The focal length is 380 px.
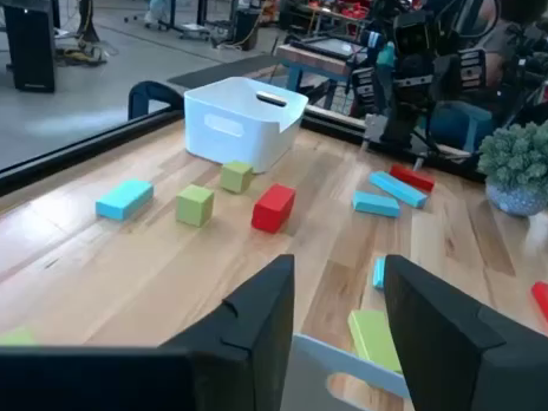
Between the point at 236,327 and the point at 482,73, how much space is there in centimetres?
51.5

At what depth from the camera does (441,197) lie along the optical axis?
0.58 metres

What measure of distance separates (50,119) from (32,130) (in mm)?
199

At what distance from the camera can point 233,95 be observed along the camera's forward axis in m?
0.65

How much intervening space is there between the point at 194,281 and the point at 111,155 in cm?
25.4

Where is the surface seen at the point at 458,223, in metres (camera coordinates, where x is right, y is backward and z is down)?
(0.260, -0.515, 0.026)

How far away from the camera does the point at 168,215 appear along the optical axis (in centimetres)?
40.8

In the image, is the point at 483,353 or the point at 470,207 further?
the point at 470,207

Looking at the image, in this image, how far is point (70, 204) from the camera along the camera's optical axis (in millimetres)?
394

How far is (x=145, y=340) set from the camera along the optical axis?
27.2 centimetres

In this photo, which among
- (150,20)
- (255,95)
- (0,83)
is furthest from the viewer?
(150,20)

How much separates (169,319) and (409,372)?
0.24m

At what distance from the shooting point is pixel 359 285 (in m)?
0.36

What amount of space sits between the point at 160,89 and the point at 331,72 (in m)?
1.14

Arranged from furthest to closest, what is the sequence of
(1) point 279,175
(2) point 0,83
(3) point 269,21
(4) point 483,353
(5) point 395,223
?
1. (3) point 269,21
2. (2) point 0,83
3. (1) point 279,175
4. (5) point 395,223
5. (4) point 483,353

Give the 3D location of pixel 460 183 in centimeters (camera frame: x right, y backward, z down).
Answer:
(32.9, -64.7, -3.9)

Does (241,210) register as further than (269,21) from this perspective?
No

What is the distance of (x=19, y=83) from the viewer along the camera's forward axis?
3143mm

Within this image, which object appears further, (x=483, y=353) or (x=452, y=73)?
(x=452, y=73)

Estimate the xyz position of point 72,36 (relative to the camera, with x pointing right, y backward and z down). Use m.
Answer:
(-1.966, -3.948, -1.667)

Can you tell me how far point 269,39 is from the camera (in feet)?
15.35

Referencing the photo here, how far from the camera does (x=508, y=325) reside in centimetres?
6.3

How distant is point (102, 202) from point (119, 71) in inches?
159.62
